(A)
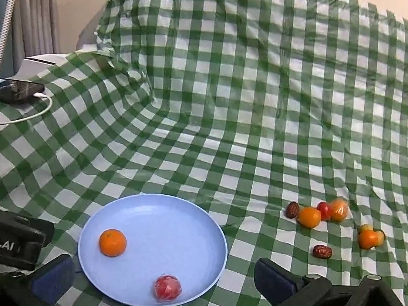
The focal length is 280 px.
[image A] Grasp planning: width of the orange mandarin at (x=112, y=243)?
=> 38 millimeters
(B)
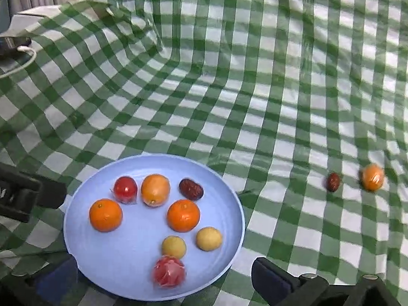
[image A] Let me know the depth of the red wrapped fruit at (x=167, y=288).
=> 309 millimeters
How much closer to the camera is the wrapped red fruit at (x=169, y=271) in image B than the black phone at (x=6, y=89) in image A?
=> 166 millimeters
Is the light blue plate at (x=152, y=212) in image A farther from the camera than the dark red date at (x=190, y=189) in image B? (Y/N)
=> Y
